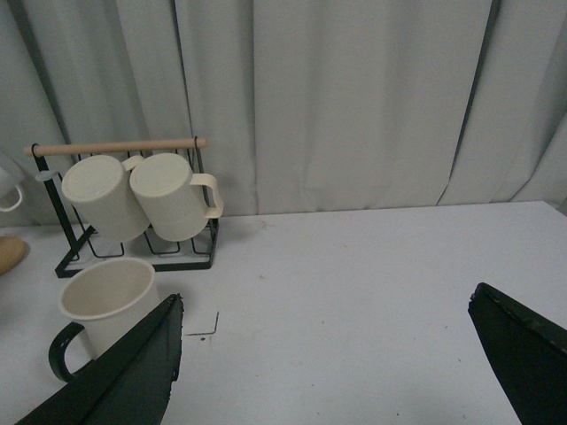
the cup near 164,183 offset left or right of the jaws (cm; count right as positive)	-15
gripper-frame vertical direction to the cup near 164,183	down
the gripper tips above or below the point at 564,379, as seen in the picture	above
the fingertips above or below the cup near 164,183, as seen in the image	below
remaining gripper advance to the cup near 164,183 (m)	0.31
